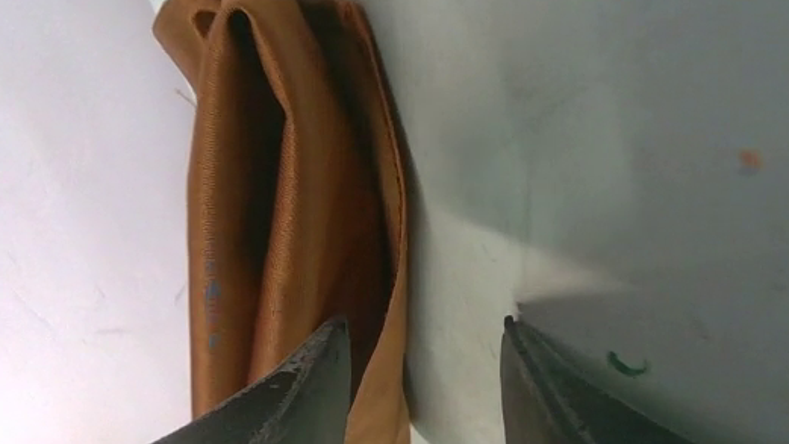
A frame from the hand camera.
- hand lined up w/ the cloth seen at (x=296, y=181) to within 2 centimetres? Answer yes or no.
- no
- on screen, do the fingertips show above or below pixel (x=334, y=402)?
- above
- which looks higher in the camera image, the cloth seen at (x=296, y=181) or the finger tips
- the cloth seen at (x=296, y=181)
